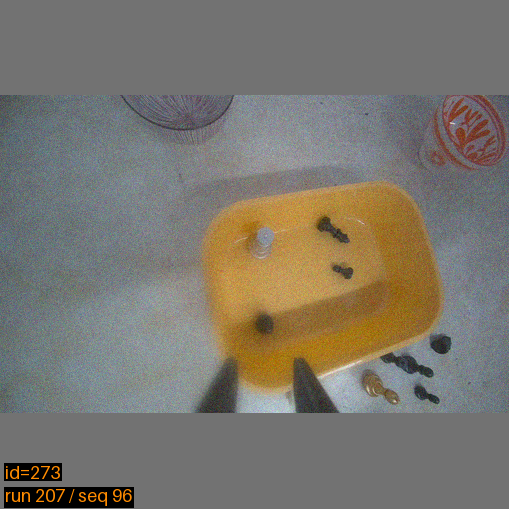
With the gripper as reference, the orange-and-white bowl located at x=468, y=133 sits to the right.
